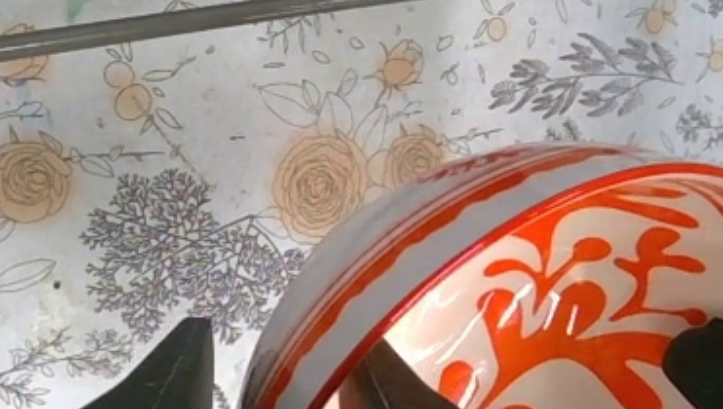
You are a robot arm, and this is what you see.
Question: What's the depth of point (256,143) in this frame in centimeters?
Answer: Looks like 29.6 cm.

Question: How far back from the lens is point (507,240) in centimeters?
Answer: 17.7 cm or so.

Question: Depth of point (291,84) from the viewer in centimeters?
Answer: Its depth is about 30.0 cm.

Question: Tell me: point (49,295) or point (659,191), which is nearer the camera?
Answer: Point (659,191), I think.

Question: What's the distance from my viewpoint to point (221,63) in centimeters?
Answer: Around 28.5 cm.

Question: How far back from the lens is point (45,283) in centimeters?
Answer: Depth: 26.6 cm.

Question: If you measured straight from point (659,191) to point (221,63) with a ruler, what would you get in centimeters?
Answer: I'd say 17.2 cm.

